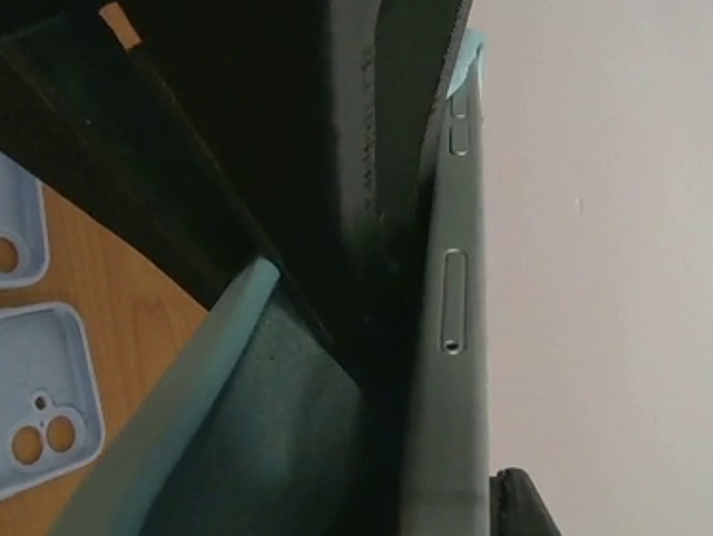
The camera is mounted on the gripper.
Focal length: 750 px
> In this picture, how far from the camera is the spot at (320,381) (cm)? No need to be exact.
10
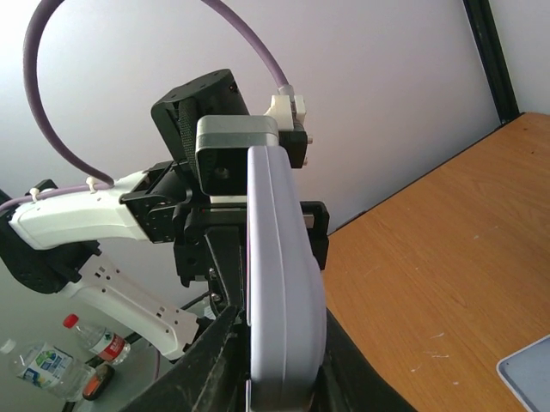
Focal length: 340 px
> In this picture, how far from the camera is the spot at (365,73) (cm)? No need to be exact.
70
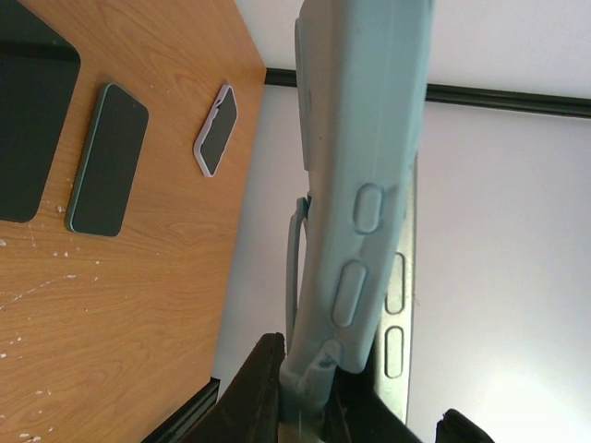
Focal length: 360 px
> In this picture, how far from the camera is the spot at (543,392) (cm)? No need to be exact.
72
